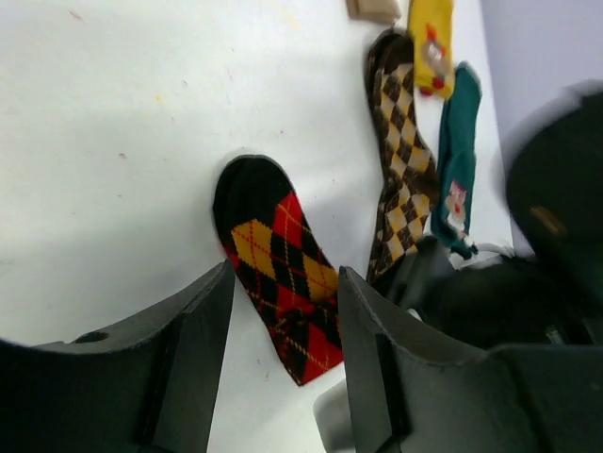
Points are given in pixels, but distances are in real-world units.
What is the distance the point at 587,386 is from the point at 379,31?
41.2cm

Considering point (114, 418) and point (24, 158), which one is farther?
point (24, 158)

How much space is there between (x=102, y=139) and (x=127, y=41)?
0.198 feet

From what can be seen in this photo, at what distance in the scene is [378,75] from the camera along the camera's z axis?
349mm

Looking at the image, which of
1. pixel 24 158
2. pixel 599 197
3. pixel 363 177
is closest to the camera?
pixel 599 197

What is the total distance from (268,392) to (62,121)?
0.218 metres

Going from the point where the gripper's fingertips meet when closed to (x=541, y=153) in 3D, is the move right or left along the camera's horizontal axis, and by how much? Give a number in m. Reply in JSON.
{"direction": "right", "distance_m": 0.082}

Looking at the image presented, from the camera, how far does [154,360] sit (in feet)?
0.233

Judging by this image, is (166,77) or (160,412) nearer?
(160,412)

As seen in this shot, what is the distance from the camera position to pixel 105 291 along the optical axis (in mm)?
198

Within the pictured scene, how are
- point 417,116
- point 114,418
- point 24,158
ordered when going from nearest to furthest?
point 114,418
point 24,158
point 417,116

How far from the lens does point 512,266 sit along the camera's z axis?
176 millimetres

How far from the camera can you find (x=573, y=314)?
0.154 meters

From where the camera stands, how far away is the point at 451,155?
0.456 m

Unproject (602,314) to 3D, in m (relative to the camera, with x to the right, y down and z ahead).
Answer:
(0.122, 0.034, 0.147)

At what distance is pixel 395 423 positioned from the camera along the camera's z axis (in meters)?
0.064

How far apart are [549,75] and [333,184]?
475mm

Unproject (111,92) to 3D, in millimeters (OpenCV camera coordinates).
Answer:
(-104, -76, 202)

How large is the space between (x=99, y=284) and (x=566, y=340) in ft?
0.741

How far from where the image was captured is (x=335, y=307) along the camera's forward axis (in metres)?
0.285

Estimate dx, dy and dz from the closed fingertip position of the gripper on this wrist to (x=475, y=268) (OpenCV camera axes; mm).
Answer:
(97, 3, 42)

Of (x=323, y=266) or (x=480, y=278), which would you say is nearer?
(x=480, y=278)

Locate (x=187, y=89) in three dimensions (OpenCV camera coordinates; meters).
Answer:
(-0.072, -0.089, 0.234)

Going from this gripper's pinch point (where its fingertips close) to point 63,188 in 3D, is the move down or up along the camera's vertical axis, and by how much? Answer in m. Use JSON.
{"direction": "up", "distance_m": 0.038}

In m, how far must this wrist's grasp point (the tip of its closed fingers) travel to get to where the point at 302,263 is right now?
0.133

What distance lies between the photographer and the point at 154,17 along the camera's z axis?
220mm

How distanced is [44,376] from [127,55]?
0.695 ft
